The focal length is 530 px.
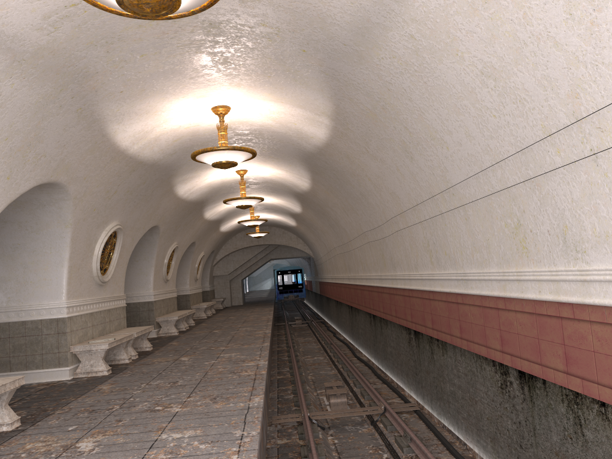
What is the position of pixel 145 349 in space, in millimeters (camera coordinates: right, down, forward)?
(-3434, 2561, 11385)

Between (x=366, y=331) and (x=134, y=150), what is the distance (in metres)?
8.30

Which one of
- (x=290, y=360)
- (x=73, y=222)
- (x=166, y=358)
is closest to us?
(x=73, y=222)

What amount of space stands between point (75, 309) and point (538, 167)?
760 cm

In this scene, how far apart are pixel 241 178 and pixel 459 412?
7.82m

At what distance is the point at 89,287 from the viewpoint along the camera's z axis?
9558 mm

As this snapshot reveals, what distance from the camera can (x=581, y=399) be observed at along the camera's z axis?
4161mm

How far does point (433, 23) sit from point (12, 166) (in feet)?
15.7

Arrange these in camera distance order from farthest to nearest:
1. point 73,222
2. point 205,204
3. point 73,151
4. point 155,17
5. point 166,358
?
point 205,204
point 166,358
point 73,222
point 73,151
point 155,17

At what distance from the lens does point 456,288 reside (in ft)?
21.4

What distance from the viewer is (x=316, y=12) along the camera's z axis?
496 centimetres

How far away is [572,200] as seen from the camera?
3.78m

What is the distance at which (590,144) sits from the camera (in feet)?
11.2

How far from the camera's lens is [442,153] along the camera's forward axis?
18.7 feet

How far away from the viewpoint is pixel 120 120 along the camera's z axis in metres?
7.29

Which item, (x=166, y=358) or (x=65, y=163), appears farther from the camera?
(x=166, y=358)

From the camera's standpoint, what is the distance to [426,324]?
8070mm

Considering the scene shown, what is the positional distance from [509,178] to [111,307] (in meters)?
8.64

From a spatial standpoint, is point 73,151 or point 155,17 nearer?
point 155,17

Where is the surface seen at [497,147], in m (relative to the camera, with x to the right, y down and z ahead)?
(1.64, -0.71, 4.56)

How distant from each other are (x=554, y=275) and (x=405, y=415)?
5.08m

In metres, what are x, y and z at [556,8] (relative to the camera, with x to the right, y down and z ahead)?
(1.45, -1.28, 3.08)

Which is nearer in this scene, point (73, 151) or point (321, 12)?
point (321, 12)
